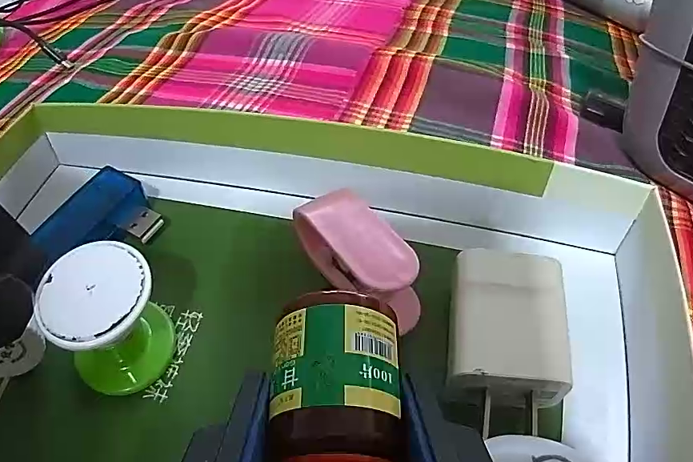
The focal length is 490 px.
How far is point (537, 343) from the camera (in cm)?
11.8
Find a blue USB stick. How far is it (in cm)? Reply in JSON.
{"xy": [94, 215], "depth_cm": 15.5}
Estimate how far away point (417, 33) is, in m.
0.270
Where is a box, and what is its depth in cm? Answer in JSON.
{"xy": [286, 139], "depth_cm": 15.9}
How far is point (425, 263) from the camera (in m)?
0.158
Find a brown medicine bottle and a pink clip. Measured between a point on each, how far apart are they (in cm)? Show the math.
Brown medicine bottle: at (338, 367), depth ≈ 10.2 cm
Pink clip: at (358, 251), depth ≈ 13.2 cm
Gap in the image plane ≈ 2.6 cm
Depth gap = 13.2 - 10.2 = 3.0 cm
Straight-line distance = √(gap in the image plane² + depth gap²) = √(2.6² + 3.0²) = 4.0 cm
